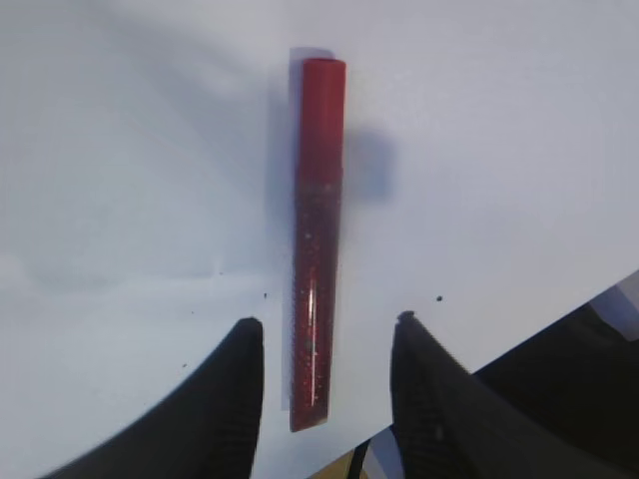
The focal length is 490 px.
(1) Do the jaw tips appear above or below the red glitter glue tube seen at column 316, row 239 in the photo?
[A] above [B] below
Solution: B
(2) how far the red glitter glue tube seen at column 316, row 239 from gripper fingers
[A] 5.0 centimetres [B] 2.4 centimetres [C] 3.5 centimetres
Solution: C
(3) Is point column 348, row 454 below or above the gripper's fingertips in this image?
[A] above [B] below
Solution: B
